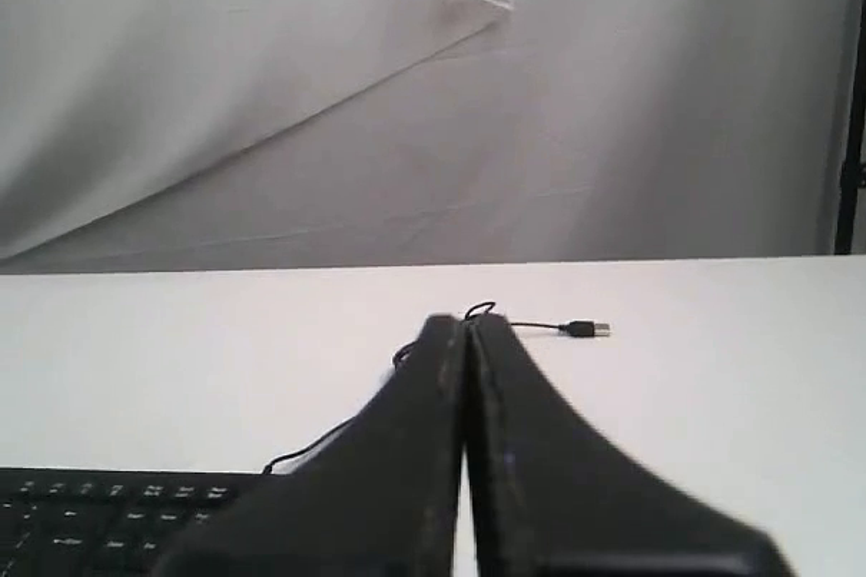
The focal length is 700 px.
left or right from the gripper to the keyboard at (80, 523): Left
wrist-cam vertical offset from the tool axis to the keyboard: 0.224 m down
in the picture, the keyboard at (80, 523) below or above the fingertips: Below
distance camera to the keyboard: 0.387 m
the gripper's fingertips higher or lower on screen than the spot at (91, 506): Higher
